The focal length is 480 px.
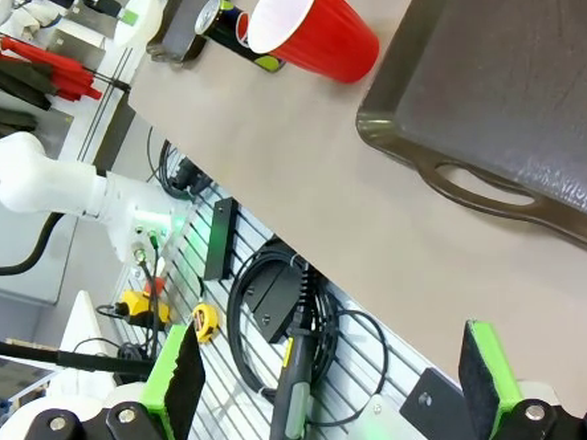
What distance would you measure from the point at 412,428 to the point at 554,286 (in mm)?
271

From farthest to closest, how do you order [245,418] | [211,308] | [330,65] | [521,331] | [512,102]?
[211,308] > [245,418] > [330,65] > [512,102] > [521,331]

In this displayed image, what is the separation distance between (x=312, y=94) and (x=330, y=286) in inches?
9.79

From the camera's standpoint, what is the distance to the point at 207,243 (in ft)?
2.96

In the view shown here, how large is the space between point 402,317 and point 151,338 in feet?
2.26

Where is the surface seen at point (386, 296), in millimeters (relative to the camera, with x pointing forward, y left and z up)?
(379, -74, -62)

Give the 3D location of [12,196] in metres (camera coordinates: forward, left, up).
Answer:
(0.793, 0.526, 0.037)

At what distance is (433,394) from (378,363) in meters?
0.09

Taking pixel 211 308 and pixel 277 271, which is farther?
pixel 211 308

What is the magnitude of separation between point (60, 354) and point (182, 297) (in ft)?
1.12

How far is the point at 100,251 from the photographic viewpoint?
359.3 centimetres

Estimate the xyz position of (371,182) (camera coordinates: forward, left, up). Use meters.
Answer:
(0.423, -0.070, 0.034)

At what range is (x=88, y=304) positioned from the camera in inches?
46.75

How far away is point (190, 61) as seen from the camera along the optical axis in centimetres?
83.9

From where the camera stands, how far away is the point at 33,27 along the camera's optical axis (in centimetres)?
330.9

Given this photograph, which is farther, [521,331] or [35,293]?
[35,293]

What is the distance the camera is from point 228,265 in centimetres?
82.2

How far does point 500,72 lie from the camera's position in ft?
1.12

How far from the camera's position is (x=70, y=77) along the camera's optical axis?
11.511 ft

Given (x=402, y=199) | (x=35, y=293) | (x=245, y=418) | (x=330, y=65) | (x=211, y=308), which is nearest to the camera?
(x=402, y=199)

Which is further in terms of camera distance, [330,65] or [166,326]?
[166,326]

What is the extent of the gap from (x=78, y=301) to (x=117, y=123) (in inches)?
114.06

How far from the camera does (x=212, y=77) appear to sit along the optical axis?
29.08 inches
